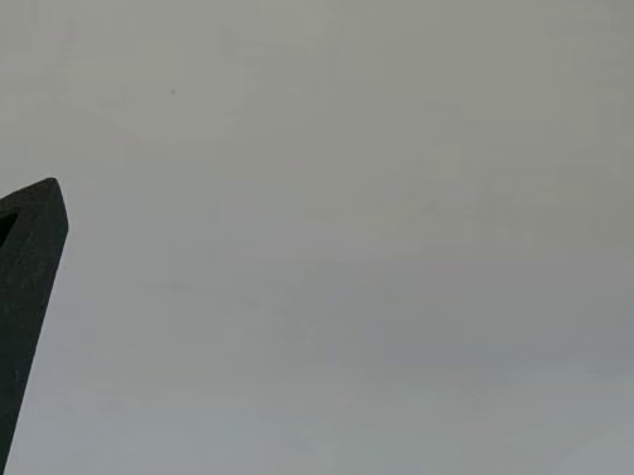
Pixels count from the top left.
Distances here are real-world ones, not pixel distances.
Measured point to point, the spot at (47,57) and the spot at (532,175) are 12.4 in apart.
The estimated depth of the spot at (279,175) from the camera is 17.1 in.
Ranking the spot at (343,445) and the spot at (47,57) by depth, the farther comes out as the spot at (47,57).
The depth of the spot at (132,347) is 13.2 in.
The estimated distance from the spot at (475,32) to the spot at (197,408) is 14.9 in.
The camera depth at the spot at (197,408) is 12.3 in.
